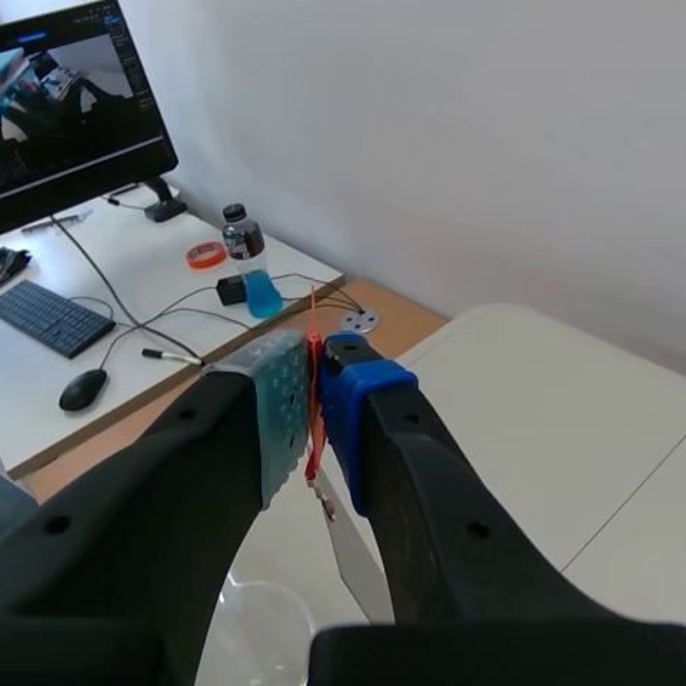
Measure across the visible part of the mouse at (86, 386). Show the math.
True size ~ 9.5 cm
Edges: (64, 409), (104, 370)
Apparent size = sqrt((104 - 64)**2 + (409 - 370)**2) = 56 px
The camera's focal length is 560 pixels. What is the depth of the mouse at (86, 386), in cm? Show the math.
Depth = focal length * true size / apparent size = 560 * 9.5 / 56 = 95.0 cm
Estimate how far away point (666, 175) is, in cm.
59.0
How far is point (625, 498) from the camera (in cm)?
45.4
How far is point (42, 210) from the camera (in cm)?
122.0
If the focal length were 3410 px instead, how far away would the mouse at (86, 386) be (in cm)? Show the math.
Depth = focal length * true size / apparent size = 3410 * 9.5 / 56 = 578.5 cm
